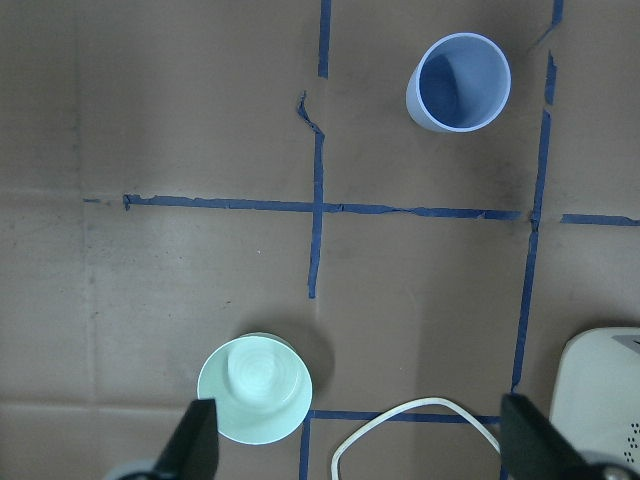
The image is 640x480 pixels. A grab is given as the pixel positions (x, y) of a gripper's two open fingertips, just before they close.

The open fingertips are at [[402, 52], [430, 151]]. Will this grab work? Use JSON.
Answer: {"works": false, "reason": "slips"}

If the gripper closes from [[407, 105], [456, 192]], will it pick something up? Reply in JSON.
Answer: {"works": false, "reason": "finger_hits_object"}

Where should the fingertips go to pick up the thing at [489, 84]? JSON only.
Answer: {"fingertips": [[429, 42], [475, 134]]}

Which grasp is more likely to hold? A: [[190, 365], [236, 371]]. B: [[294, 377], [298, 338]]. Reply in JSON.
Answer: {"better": "A", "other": "slips"}

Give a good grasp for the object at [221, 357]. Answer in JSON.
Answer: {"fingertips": [[281, 383], [320, 393]]}

